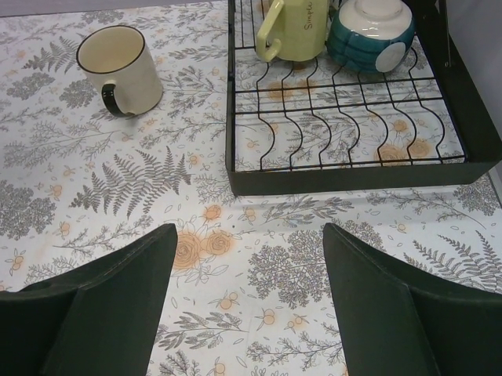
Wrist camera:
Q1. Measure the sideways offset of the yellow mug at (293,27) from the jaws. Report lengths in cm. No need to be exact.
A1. 5 cm right

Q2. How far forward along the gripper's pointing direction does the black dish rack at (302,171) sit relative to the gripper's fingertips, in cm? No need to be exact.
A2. 13 cm

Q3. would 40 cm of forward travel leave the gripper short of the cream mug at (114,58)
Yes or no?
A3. no

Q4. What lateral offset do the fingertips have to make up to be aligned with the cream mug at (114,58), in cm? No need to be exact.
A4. 19 cm left

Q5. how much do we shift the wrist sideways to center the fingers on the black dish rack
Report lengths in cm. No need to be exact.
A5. 5 cm right

